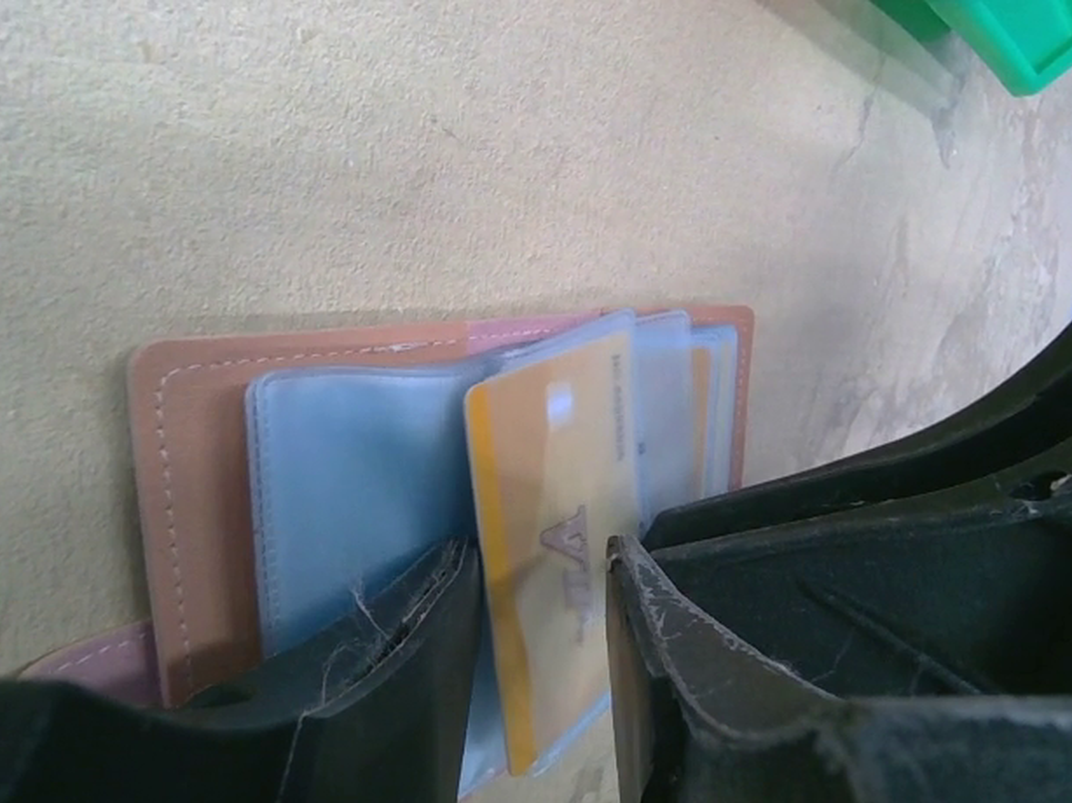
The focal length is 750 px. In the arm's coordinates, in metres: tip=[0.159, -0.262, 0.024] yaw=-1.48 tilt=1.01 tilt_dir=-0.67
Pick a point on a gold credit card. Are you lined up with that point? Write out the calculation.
Gold credit card: pixel (549, 414)
Where the gripper would land, going straight down: (521, 547)
Offset right in the picture: about 0.008 m
Offset up in the picture: about 0.026 m
Picture right, in the arm's axes = (cos(yaw), sin(yaw)) = (cos(-1.48), sin(-1.48)) = (0.091, -0.996)
Picture up, in the arm's axes = (-sin(yaw), cos(yaw)) = (0.996, 0.091)
Move = offset right * picture right + offset up * picture up = 0.008 * (0.091, -0.996) + 0.026 * (0.996, 0.091) = (0.027, -0.006) m
Target = tip + move = (0.159, -0.262) + (0.027, -0.006) = (0.186, -0.268) m
Length of the move = sqrt(0.027^2 + (-0.006)^2) = 0.028 m
Lined up (within 0.02 m)? 0.028 >= 0.02, so no
